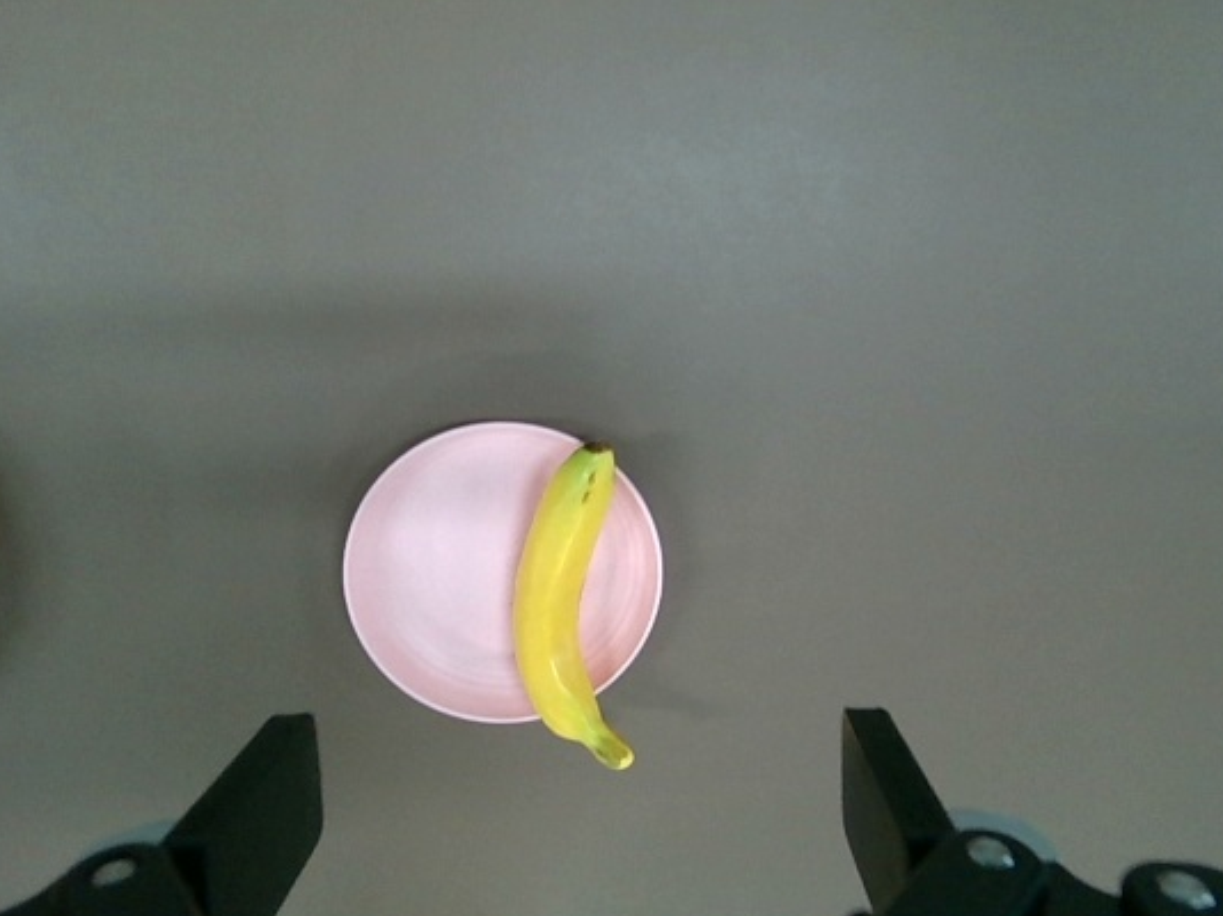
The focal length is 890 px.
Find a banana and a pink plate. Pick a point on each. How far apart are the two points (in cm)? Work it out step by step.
Banana: at (576, 502), depth ≈ 51.9 cm
Pink plate: at (438, 527), depth ≈ 55.8 cm
Difference across the image ≈ 9.2 cm
Depth difference = 55.8 - 51.9 = 3.9 cm
Straight-line distance = √(difference across the image² + depth difference²) = √(9.2² + 3.9²) = 10.0 cm
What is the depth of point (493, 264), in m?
0.539
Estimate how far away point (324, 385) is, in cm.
54.4
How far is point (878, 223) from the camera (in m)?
0.551
